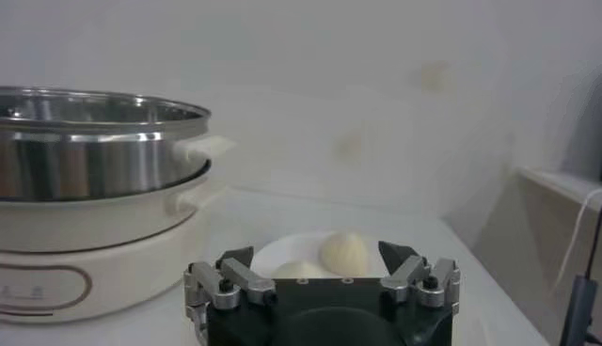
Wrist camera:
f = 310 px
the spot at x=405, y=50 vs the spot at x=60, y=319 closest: The spot at x=60, y=319.
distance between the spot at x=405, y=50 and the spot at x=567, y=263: 526 mm.
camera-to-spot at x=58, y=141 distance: 270 mm.
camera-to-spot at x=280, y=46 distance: 679 mm.
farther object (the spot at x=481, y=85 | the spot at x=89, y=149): The spot at x=481, y=85.
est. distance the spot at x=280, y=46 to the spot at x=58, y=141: 511 mm.
